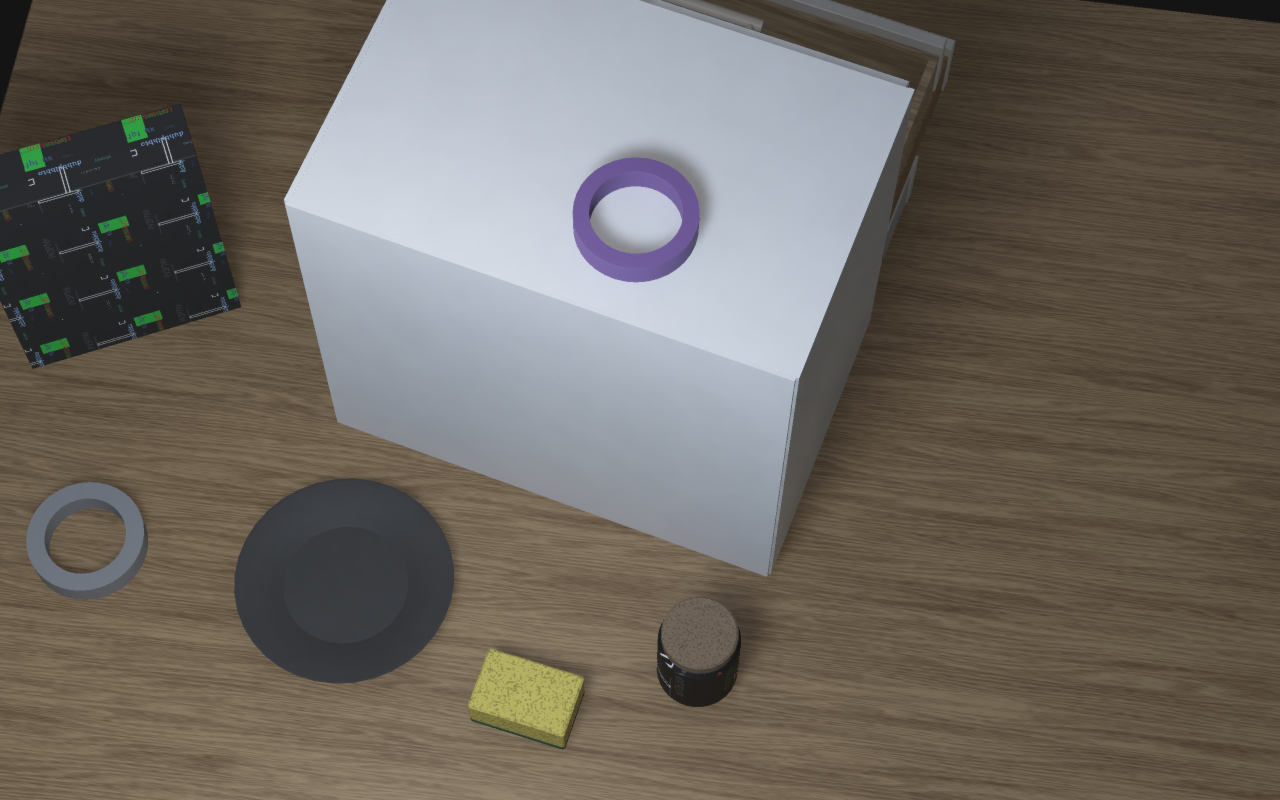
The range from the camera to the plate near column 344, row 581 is 2.38 m.
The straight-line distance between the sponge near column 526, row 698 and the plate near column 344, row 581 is 0.22 m.
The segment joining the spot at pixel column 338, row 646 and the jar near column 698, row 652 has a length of 0.35 m.
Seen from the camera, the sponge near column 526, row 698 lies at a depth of 2.29 m.
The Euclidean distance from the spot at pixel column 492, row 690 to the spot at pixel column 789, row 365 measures 0.48 m.
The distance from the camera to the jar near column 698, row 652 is 2.24 m.
